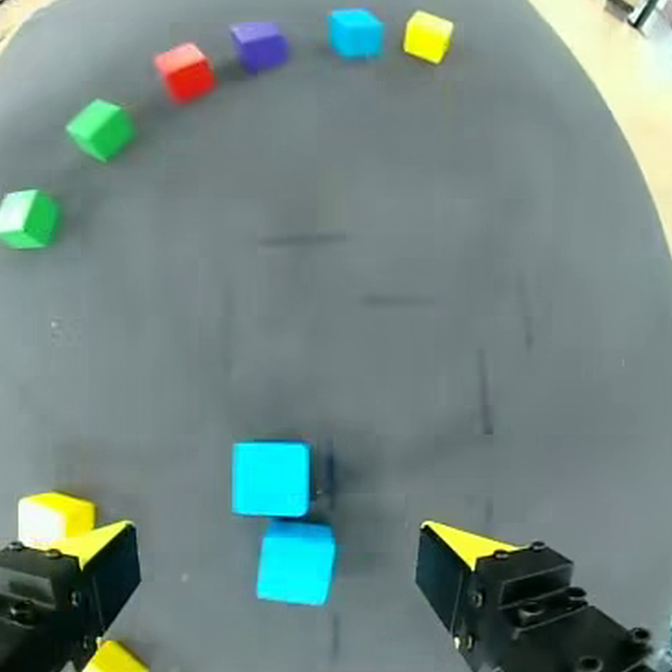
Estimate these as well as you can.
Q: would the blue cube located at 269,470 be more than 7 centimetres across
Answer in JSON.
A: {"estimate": false}
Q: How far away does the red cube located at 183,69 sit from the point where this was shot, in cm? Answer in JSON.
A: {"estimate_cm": 18.3}
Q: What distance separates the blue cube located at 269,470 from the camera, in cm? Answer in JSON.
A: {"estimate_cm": 15.7}
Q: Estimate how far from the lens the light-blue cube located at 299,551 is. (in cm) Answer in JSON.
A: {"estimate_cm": 15.1}
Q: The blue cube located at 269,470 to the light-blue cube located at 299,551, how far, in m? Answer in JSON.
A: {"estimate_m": 0.036}
